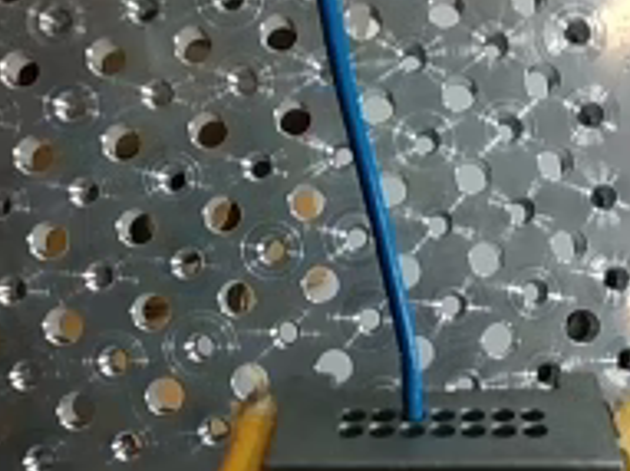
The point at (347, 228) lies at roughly 23.6 cm from the camera.
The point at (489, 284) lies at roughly 23.3 cm from the camera.
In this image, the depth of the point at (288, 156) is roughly 23.7 cm.
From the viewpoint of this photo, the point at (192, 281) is 23.7 cm away.
